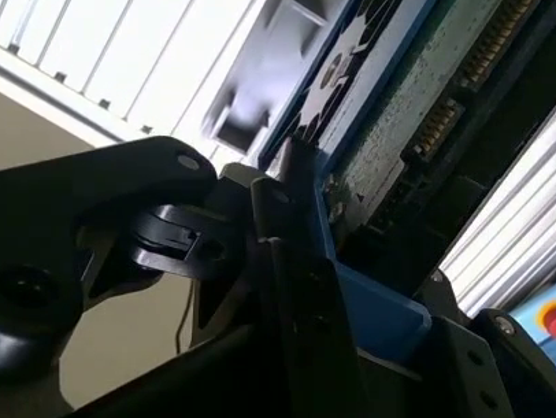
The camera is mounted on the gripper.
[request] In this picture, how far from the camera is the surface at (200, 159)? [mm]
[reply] Around 118 millimetres
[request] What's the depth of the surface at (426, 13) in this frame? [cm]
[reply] Around 13.0 centimetres
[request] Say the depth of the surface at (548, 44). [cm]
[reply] Around 10.5 centimetres
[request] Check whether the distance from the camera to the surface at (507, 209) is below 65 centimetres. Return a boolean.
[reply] True
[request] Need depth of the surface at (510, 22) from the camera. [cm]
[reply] Around 10.6 centimetres
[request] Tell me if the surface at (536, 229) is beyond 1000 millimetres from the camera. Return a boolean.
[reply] False
